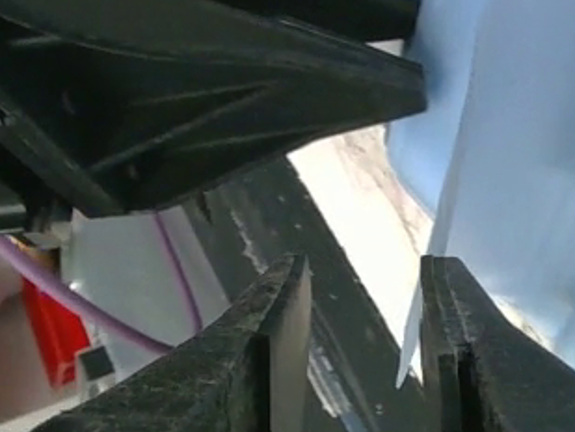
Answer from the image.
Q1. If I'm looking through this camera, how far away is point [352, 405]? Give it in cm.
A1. Approximately 32.5 cm.

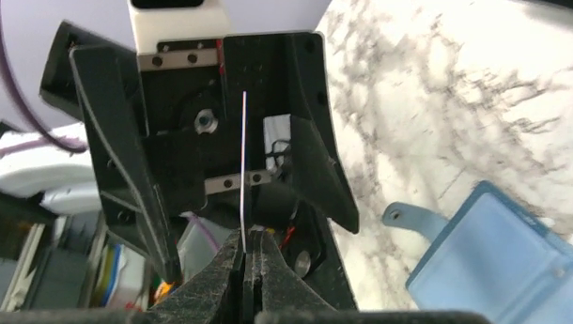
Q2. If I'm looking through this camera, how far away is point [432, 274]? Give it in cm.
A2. Approximately 29.1 cm.

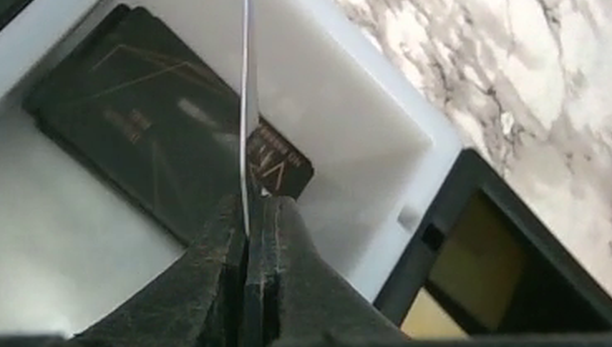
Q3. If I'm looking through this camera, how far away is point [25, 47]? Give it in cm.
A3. Approximately 16.4 cm.

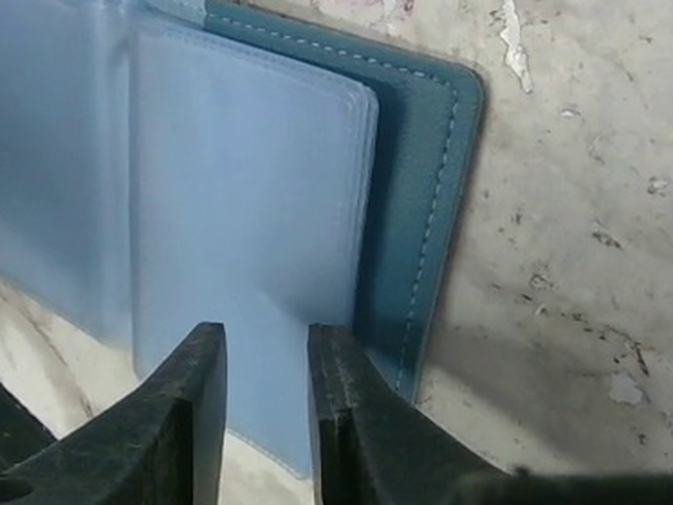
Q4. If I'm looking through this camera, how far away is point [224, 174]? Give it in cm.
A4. Approximately 16.5 cm.

